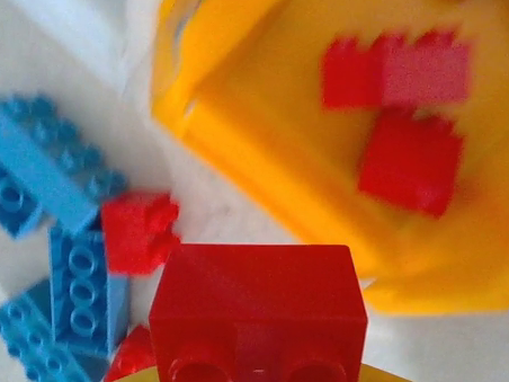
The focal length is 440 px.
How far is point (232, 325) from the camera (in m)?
0.07
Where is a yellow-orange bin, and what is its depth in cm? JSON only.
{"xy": [249, 21], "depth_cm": 14.6}
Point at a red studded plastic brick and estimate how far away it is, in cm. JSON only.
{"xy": [139, 219], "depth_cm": 18.5}
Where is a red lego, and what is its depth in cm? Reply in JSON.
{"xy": [259, 326], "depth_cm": 6.5}
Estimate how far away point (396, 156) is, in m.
0.16
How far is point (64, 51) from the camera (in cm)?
20.1
